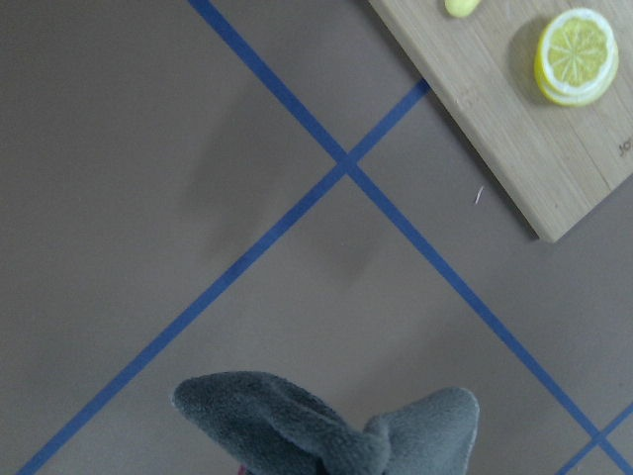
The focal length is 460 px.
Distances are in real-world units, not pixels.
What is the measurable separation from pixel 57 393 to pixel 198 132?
215mm

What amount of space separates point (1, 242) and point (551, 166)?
39.6cm

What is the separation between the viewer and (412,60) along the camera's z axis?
12.74 inches

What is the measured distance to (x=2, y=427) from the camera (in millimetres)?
332

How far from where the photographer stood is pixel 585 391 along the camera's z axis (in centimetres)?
44.0

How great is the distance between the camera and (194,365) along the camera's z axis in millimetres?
350

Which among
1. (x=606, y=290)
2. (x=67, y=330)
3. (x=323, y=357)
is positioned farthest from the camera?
(x=606, y=290)

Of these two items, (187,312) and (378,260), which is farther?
(378,260)

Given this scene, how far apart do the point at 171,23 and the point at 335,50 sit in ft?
0.35

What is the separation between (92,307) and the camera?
0.32 meters

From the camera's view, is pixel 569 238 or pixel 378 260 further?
pixel 569 238

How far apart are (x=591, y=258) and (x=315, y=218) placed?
251 millimetres

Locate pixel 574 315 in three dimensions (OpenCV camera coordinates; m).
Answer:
(0.232, 0.068, 0.414)

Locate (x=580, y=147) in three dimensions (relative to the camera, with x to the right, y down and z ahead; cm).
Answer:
(20.3, -7.1, 35.5)

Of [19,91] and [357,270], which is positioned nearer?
[19,91]

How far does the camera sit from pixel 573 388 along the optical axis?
1.430 ft

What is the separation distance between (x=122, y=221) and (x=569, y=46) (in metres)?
0.33

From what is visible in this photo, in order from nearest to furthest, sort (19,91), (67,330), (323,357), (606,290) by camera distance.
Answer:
(19,91) < (67,330) < (323,357) < (606,290)

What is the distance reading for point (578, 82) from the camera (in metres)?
0.32

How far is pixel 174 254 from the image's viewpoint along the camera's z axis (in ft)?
1.07

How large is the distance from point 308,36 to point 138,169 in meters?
0.14

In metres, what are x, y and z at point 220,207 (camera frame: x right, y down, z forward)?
(-0.068, -0.023, 0.324)

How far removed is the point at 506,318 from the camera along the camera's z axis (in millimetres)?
399
